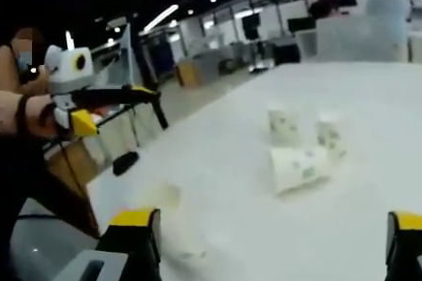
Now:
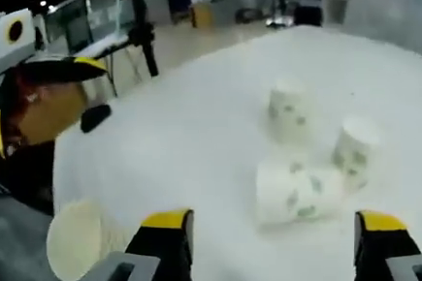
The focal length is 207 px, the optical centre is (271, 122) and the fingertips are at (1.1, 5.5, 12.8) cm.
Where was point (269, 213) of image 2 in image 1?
[285, 180]
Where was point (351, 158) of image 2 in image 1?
[329, 136]
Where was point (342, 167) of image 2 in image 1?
[325, 145]
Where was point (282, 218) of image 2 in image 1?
[293, 180]
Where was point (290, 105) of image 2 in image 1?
[283, 117]
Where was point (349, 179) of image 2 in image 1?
[331, 151]
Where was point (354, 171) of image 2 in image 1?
[333, 145]
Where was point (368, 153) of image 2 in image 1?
[338, 129]
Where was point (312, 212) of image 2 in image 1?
[312, 173]
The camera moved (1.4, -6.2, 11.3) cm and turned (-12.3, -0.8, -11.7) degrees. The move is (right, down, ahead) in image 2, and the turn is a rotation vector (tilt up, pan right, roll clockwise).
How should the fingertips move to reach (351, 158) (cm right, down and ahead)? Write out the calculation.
In image 1: (329, 136)
Lens distortion: small
Without the rotation = (329, 136) rotated by (12.3, 0.8, 11.7) degrees = (333, 104)
Parallax in y = 104 - 158 = -54 px
Pixels from centre = 104 - 122 = -18 px
Depth = (focal length * move down - pixels from centre * move ahead) / parallax = (207 * (-6.2) - (-18) * 11.3) / (-54) = (-1283.4 - (-203.4)) / (-54) = -1080 / (-54) = 20.0 cm
Right of the camera ≈ 8.3 cm
Down from the camera ≈ 3.7 cm
From the fingertips = (right, down, depth) - fingertips = (8.3, 3.7, 20.0) - (1.1, 5.5, 12.8) = (7.2, -1.8, 7.2) cm
Would closing now pinch that exact spot? no
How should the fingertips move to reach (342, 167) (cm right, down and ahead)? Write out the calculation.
In image 1: (325, 145)
Lens distortion: small
Without the rotation = (325, 145) rotated by (12.3, 0.8, 11.7) degrees = (326, 111)
Parallax in y = 111 - 167 = -56 px
Pixels from centre = 111 - 122 = -11 px
Depth = (focal length * move down - pixels from centre * move ahead) / parallax = (207 * (-6.2) - (-11) * 11.3) / (-56) = (-1283.4 - (-124.3)) / (-56) = -1159.1 / (-56) = 20.7 cm
Right of the camera ≈ 7.6 cm
Down from the camera ≈ 4.8 cm
From the fingertips = (right, down, depth) - fingertips = (7.6, 4.8, 20.7) - (1.1, 5.5, 12.8) = (6.5, -0.7, 7.9) cm
Would closing now pinch that exact spot? no
